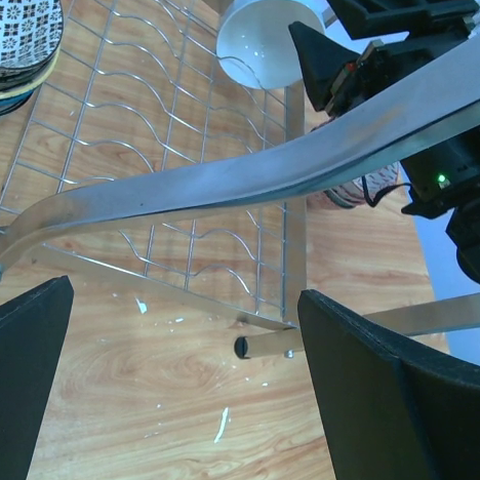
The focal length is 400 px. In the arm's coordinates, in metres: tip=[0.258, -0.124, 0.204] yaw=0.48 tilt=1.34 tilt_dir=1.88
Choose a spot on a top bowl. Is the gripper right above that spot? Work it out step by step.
Top bowl: at (7, 33)
Going straight down, the gripper lands at: (32, 350)
Error right in the image ≈ -0.075 m
Error up in the image ≈ 0.194 m
Image right, in the arm's axes = (cos(yaw), sin(yaw)) = (cos(0.48), sin(0.48)) = (0.887, 0.462)
Image up, in the arm's axes = (-sin(yaw), cos(yaw)) = (-0.462, 0.887)
Move = error right * image right + error up * image up = -0.075 * (0.887, 0.462) + 0.194 * (-0.462, 0.887) = (-0.156, 0.137) m
Target = tip + move = (0.258, -0.124) + (-0.156, 0.137) = (0.102, 0.013) m
Distance to move = sqrt((-0.156)^2 + 0.137^2) = 0.208 m
Lined up (within 0.02 m)? 0.208 >= 0.02, so no
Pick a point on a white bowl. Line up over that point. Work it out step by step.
White bowl: at (255, 49)
Going straight down, the gripper lands at: (32, 350)
Error right in the image ≈ 0.175 m
Error up in the image ≈ 0.359 m
Image right, in the arm's axes = (cos(yaw), sin(yaw)) = (cos(0.48), sin(0.48)) = (0.887, 0.462)
Image up, in the arm's axes = (-sin(yaw), cos(yaw)) = (-0.462, 0.887)
Move = error right * image right + error up * image up = 0.175 * (0.887, 0.462) + 0.359 * (-0.462, 0.887) = (-0.011, 0.399) m
Target = tip + move = (0.258, -0.124) + (-0.011, 0.399) = (0.247, 0.275) m
Distance to move = sqrt((-0.011)^2 + 0.399^2) = 0.399 m
Lined up before moving (within 0.02 m)? 0.399 >= 0.02, so no
